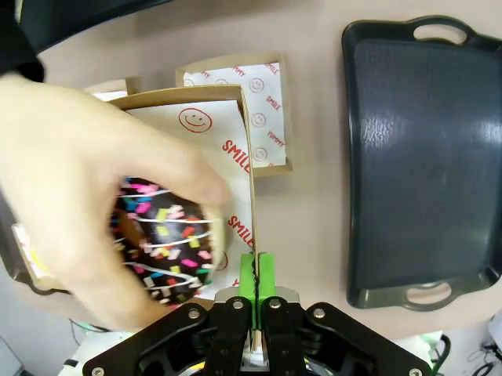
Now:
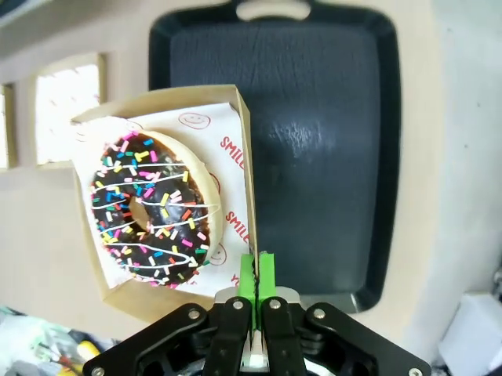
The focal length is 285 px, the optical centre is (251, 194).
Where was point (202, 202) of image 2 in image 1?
moved
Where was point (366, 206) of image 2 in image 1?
[497, 200]
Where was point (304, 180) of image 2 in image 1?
[462, 182]
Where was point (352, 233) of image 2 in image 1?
[487, 223]
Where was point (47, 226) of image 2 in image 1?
hidden
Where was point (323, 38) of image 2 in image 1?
[472, 62]
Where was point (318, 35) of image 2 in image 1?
[469, 59]
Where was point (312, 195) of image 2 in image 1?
[466, 194]
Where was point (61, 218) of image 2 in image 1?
hidden
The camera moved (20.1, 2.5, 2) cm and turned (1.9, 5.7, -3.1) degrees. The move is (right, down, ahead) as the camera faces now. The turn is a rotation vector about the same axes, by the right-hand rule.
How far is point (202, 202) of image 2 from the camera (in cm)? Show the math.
Same point in image 1: it moved, so can't triangulate
Depth by eye ≈ 14.0 cm
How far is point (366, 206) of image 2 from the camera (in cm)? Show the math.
Same point in image 1: (497, 200)
Lens distortion: too large to triangulate
Depth by eye ≈ 33.7 cm
